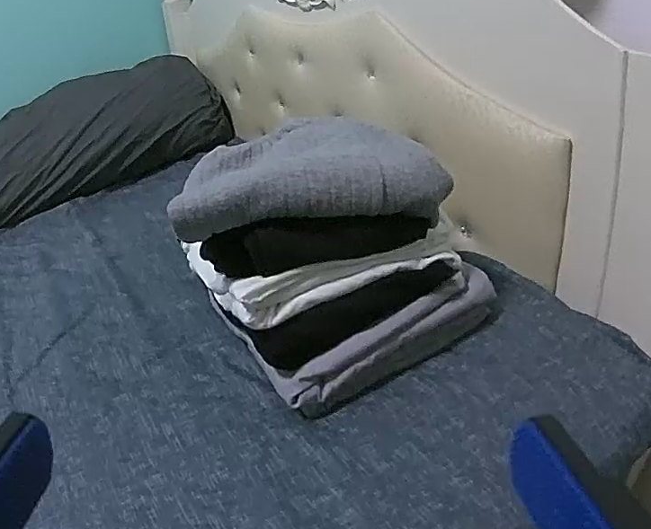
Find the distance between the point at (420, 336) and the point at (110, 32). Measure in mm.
1298 millimeters

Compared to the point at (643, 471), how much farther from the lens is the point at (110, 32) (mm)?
668 millimeters

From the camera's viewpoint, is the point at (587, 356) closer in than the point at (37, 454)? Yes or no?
no

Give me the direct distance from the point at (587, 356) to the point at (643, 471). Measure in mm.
337 millimeters

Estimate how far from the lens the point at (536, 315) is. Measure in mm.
630 millimeters

